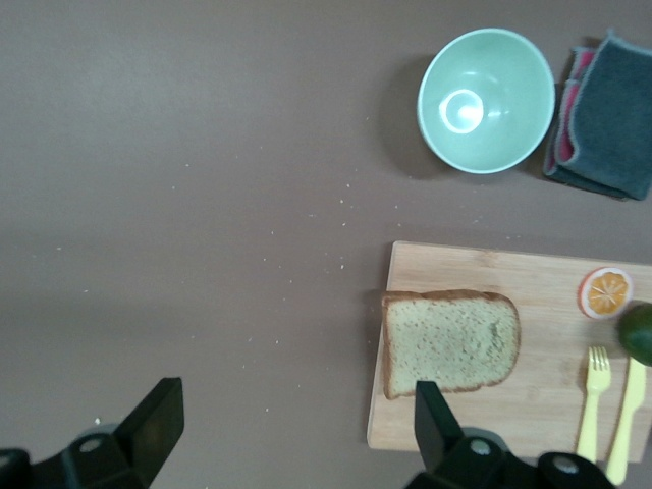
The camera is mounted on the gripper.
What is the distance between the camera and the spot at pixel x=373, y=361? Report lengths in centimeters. ~43.7cm
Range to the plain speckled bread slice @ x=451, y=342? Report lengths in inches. ~15.8in
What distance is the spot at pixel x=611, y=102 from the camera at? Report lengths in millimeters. ~380mm
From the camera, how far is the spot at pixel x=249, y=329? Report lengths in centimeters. ~42.2cm
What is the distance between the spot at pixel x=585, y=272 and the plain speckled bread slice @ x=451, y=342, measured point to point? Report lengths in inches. ~6.4in
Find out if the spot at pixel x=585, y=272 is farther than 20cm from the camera yes
